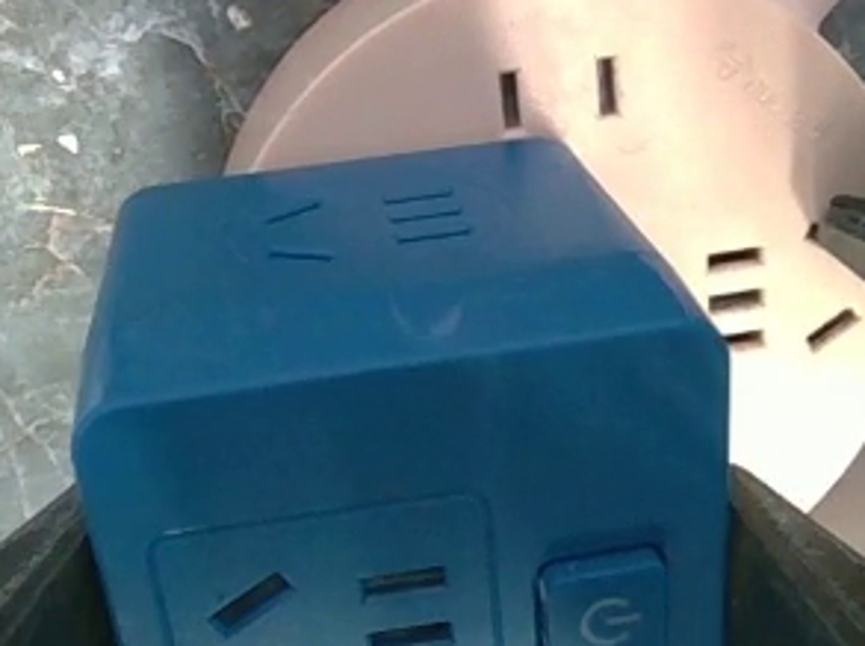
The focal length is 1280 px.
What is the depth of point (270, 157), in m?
0.163
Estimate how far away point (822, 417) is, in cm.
19.1
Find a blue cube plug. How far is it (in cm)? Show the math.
Location: (402, 440)
Opposite edges: (94, 557), (725, 443)
Size in pixels = √((725 - 94)² + (557 - 443)²) = 641 px
Physical size ≈ 5.8 cm
Depth = focal length · physical size / size in pixels = 1280 · 5.8 / 641 = 11.6 cm
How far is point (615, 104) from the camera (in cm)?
16.6
